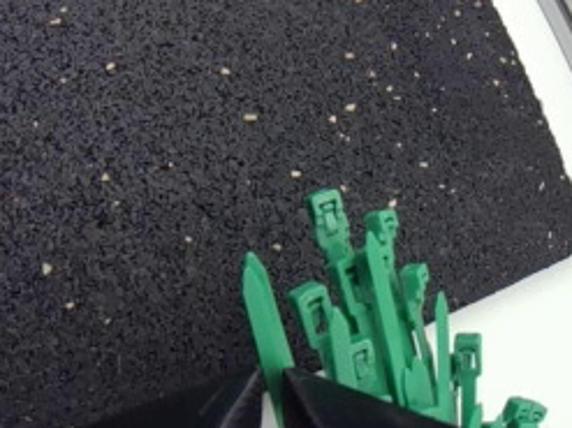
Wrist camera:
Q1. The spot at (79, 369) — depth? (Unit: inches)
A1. 6.9 in.

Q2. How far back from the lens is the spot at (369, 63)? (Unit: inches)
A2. 10.2 in.

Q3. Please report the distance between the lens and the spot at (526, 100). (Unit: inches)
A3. 11.8 in.

